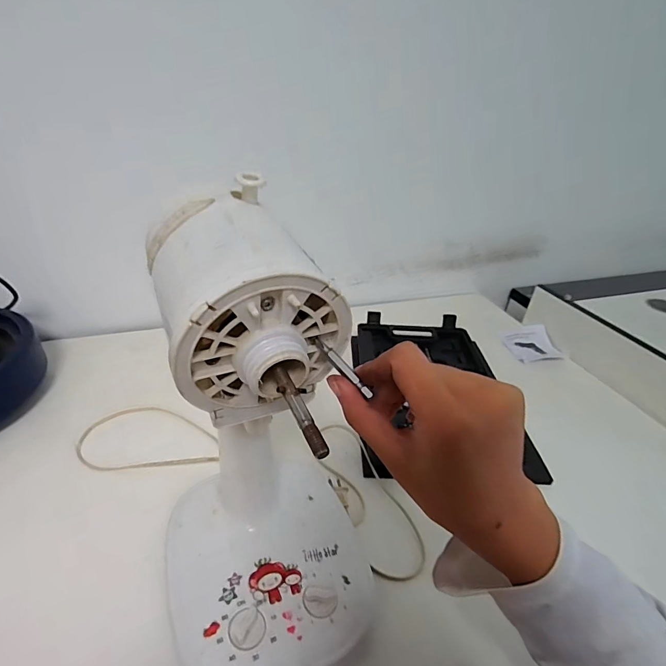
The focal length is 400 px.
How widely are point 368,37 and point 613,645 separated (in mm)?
836

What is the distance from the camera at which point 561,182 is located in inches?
50.29

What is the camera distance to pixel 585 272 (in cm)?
137.9

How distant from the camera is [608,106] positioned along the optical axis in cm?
106.8

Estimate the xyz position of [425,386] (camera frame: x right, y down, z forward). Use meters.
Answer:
(0.043, 0.025, 0.185)

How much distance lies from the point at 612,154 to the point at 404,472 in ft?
4.109

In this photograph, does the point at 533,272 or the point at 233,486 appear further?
the point at 533,272

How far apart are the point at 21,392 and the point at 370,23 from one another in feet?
2.649

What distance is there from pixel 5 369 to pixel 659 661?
751 millimetres

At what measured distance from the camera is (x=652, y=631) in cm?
24.9

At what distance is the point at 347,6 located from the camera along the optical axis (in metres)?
0.689

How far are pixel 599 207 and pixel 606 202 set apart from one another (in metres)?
0.031

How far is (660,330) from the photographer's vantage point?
0.940 meters

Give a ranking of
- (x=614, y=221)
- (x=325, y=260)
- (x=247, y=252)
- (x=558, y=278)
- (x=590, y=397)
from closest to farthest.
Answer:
(x=247, y=252) < (x=590, y=397) < (x=325, y=260) < (x=614, y=221) < (x=558, y=278)

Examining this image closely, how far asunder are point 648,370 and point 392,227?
52.3 cm

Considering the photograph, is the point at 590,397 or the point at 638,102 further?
the point at 638,102

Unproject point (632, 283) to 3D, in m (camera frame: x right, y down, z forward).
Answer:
(0.924, -0.149, 1.285)

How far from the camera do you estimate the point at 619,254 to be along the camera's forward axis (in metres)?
1.240

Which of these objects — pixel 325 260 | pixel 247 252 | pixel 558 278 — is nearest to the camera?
pixel 247 252

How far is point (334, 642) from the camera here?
31.5 cm

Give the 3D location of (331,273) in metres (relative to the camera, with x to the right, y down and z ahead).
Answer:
(-0.005, -0.126, 0.875)

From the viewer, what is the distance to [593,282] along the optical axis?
139.3 centimetres

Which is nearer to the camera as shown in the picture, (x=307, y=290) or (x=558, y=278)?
(x=307, y=290)
